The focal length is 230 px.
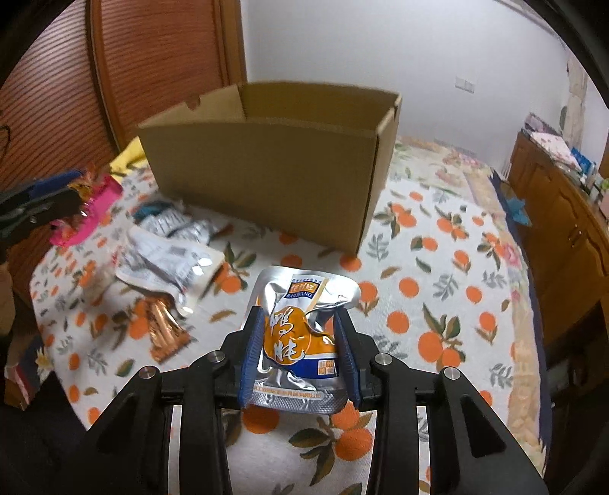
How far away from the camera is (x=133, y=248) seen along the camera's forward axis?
0.731 feet

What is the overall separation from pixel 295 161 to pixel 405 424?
176 mm

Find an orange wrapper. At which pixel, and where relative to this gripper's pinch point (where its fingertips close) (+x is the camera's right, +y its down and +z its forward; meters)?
(164, 328), offset (-0.110, 0.025, 0.032)

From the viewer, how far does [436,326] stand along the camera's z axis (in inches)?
6.63

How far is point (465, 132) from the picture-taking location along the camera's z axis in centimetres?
141.3

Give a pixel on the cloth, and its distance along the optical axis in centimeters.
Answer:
(438, 289), 19.2 centimeters

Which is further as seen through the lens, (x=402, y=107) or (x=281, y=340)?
(x=402, y=107)

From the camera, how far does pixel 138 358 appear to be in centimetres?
15.4

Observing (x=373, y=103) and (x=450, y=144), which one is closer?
(x=373, y=103)

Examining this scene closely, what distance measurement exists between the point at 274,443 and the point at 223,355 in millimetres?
100

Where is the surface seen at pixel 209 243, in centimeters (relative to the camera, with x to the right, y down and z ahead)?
(-9.7, -1.0, 24.3)

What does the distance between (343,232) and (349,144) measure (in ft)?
0.281

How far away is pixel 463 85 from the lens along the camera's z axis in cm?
112.4

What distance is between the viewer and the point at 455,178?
854 millimetres

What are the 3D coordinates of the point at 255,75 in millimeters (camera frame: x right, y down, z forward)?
(-411, -1704, 1767)

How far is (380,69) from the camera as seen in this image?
136.4 cm

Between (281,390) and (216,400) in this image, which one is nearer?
(216,400)

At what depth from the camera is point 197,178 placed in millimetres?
243

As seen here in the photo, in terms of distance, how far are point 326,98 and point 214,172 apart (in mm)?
236
